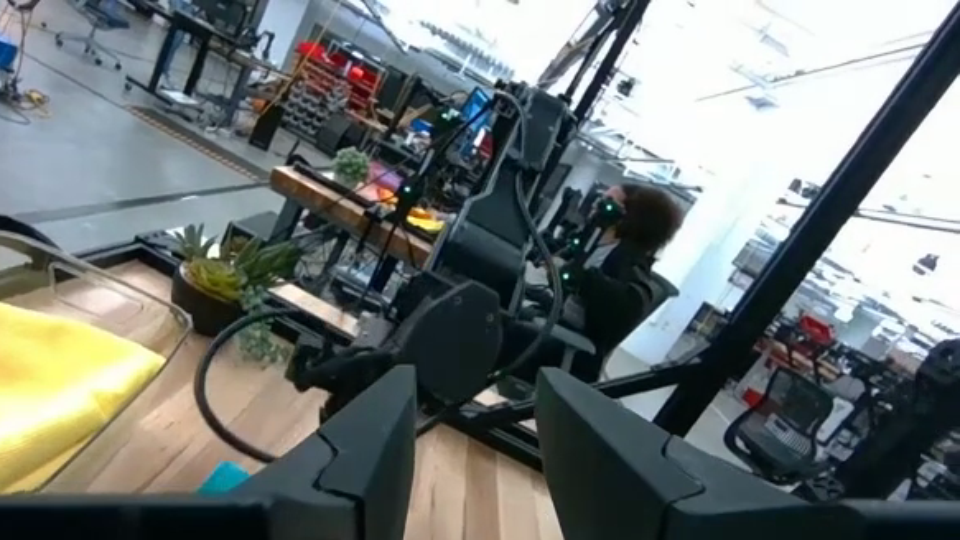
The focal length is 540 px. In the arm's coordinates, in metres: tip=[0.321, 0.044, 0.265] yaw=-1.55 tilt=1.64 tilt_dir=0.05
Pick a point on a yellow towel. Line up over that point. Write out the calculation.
Yellow towel: pixel (22, 376)
Going straight down, the gripper lands: below the picture
Offset right in the picture ≈ -0.203 m
Offset up in the picture ≈ 0.211 m
Picture right, in the arm's axes = (cos(yaw), sin(yaw)) = (cos(-1.55), sin(-1.55)) = (0.021, -1.000)
Picture up, in the arm's axes = (-sin(yaw), cos(yaw)) = (1.000, 0.021)
Move = offset right · picture right + offset up · picture up = -0.203 · (0.021, -1.000) + 0.211 · (1.000, 0.021) = (0.207, 0.207) m
Target = tip + move = (0.321, 0.044) + (0.207, 0.207) = (0.528, 0.251) m
Distance to move = √(0.207² + 0.207²) = 0.293 m
Lined up before the move (within 0.02 m)? 0.293 ≥ 0.02, so no
